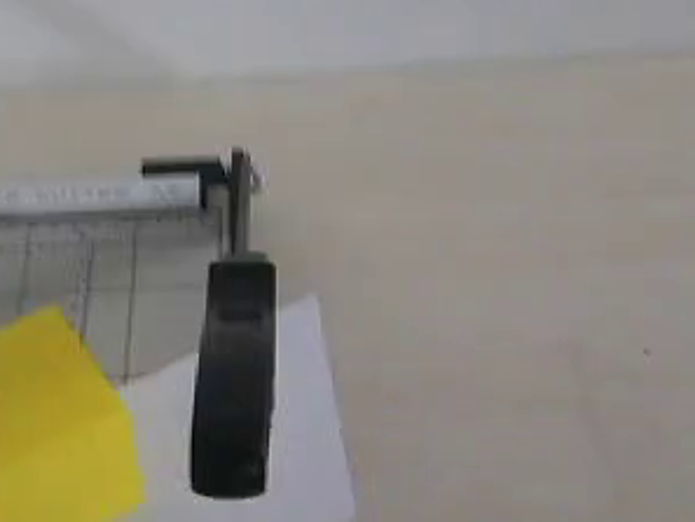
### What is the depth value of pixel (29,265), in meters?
0.52 meters

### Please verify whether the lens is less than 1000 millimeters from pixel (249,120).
yep

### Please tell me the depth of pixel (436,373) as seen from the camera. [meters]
0.52 meters

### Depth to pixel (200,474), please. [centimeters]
25 centimeters

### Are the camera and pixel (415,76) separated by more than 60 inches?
nope

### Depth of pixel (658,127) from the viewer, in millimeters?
641 millimeters

